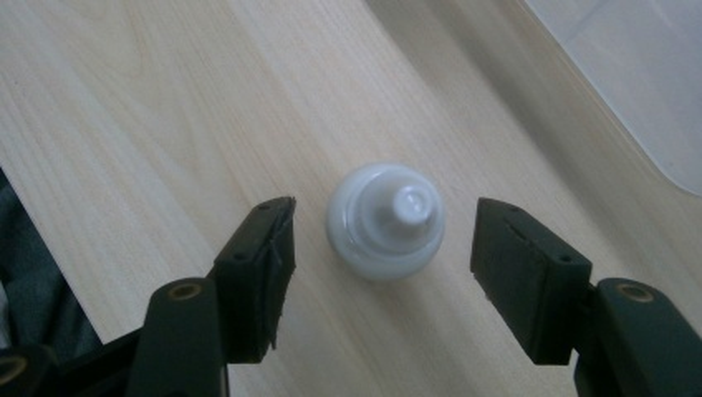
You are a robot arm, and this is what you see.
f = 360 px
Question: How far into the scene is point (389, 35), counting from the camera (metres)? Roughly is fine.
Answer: 0.15

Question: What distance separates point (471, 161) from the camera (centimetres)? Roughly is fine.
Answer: 14

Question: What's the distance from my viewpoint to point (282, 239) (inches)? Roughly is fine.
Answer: 3

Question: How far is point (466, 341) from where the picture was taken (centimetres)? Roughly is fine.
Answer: 14

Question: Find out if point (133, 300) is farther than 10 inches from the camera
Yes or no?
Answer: no

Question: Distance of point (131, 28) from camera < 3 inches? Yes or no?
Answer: no

